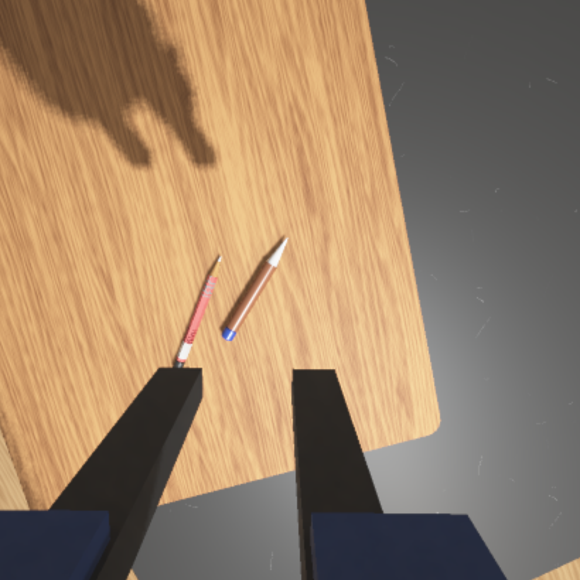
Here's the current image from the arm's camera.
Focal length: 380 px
[request] Determine the left-right offset of the pencil at pixel (197, 316) from the fingertips. I need it in centimetres.
[reply] Left: 5.3 centimetres.
[request] Which is nearer to the fingers' tips: the spot at pixel (297, 91) or the pen at pixel (252, 294)?
[reply] The pen at pixel (252, 294).
[request] Forward gap along the gripper's axis between gripper tips and the pencil at pixel (197, 316) (centimetres)?
[reply] 16.3 centimetres.
[request] The spot at pixel (88, 262), left or right of the fingertips, and how much (centimetres)?
[reply] Left: 13.4 centimetres.
[request] Looking at the wrist camera feed, what's the up/down separation between the spot at pixel (88, 262) and the gripper's pointing line (centimetres)?
[reply] Up: 1.6 centimetres.
